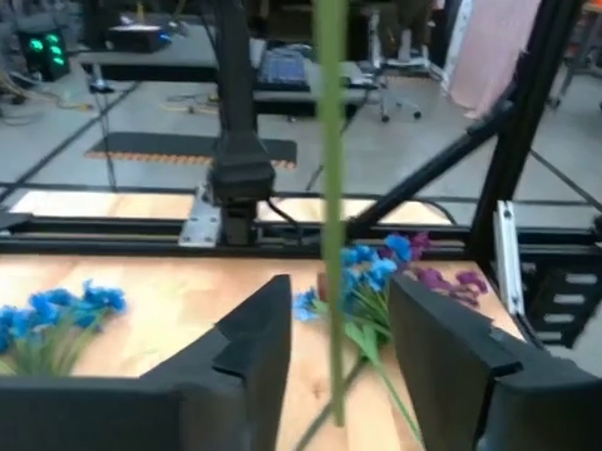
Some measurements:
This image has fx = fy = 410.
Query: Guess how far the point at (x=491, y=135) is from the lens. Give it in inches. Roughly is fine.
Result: About 20 inches.
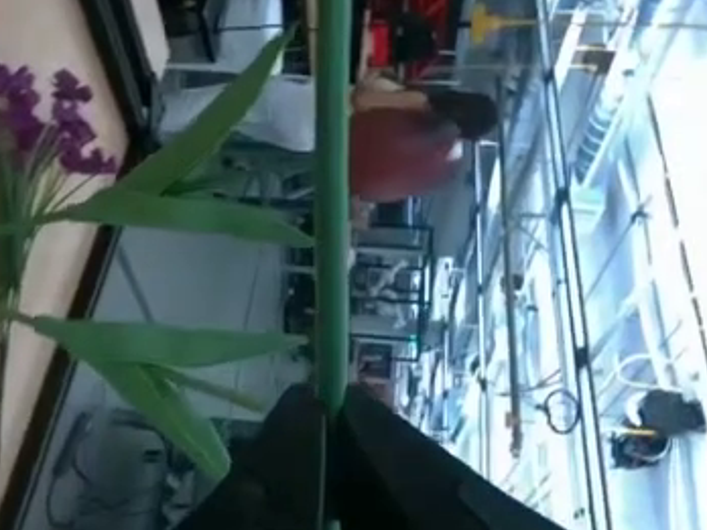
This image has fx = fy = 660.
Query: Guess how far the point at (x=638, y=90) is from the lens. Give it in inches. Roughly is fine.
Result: About 194 inches.
